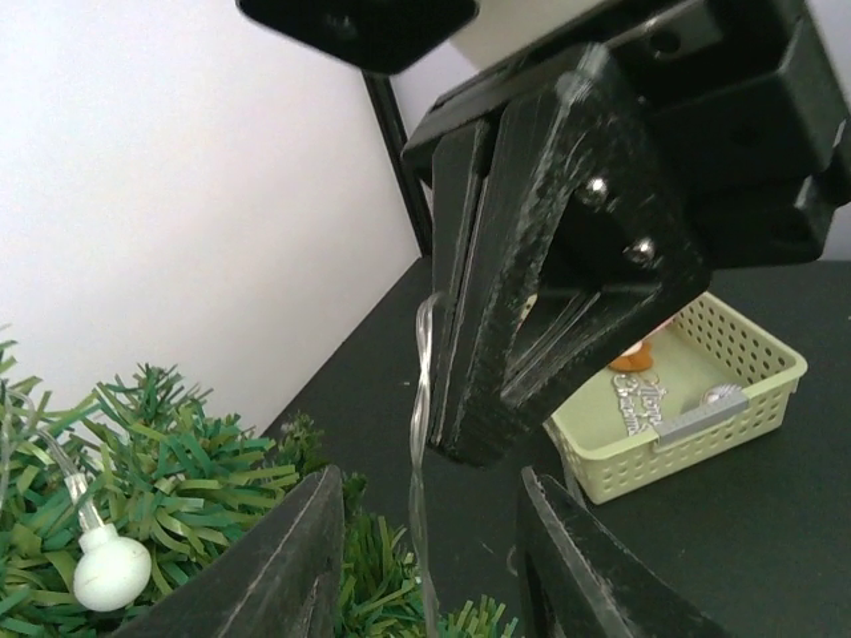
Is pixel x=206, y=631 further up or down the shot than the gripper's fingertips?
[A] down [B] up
[A]
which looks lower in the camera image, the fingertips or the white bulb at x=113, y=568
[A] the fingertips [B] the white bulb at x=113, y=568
[B]
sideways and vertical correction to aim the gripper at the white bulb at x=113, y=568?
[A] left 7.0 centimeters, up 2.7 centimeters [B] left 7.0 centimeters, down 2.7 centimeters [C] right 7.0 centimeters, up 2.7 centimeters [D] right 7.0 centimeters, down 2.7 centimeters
[B]
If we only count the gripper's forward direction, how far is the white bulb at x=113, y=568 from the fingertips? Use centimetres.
0.6 centimeters
